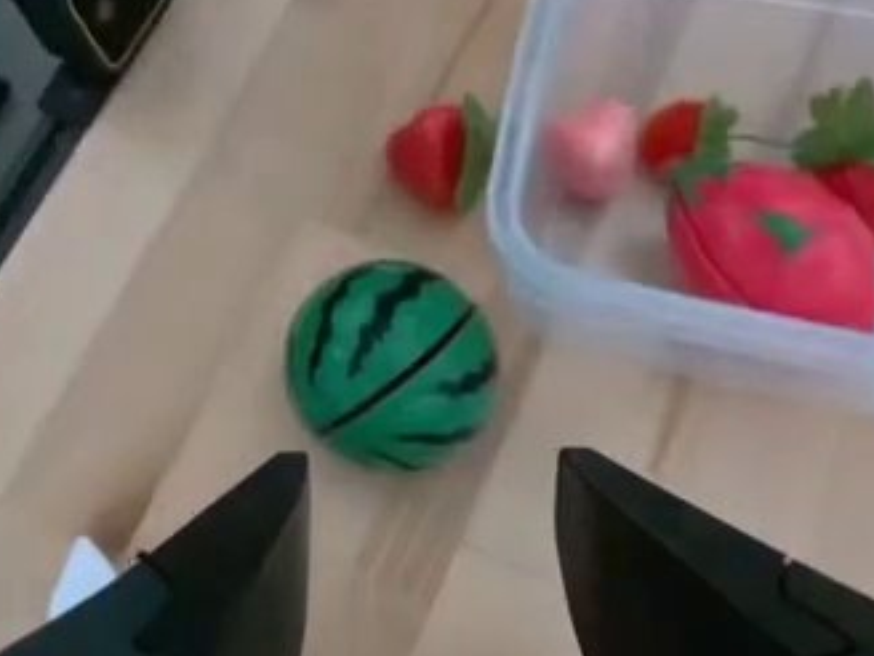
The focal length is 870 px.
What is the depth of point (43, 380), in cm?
29.3
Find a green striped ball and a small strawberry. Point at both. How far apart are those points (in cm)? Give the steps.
Green striped ball: pixel (393, 361), depth ≈ 22.6 cm
Small strawberry: pixel (864, 142), depth ≈ 26.4 cm
Difference across the image ≈ 16.2 cm
Depth difference = 26.4 - 22.6 = 3.8 cm
Total distance = sqrt(difference across the image^2 + depth difference^2) = sqrt(16.2^2 + 3.8^2) = 16.6 cm
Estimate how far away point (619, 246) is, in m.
0.292
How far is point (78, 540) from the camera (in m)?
0.262
